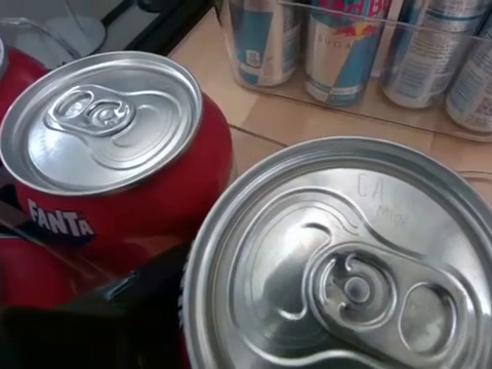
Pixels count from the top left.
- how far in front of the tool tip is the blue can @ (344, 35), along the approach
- 13.7 cm forward.
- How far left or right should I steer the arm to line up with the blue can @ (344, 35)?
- 3.1 cm to the right to line up with the blue can @ (344, 35).
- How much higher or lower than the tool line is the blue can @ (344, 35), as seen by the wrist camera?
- Shift 7.5 cm up to line up.
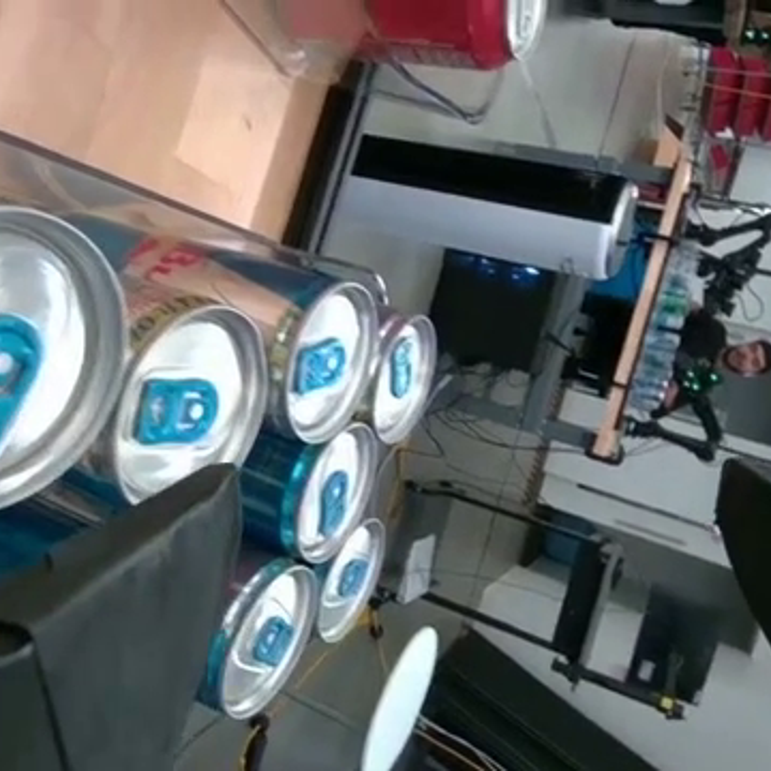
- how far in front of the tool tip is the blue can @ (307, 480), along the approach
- 10.7 cm forward.
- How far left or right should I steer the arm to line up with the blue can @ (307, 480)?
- 4.4 cm to the left to line up with the blue can @ (307, 480).
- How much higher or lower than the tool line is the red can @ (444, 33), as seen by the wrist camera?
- Shift 9.3 cm up to line up.
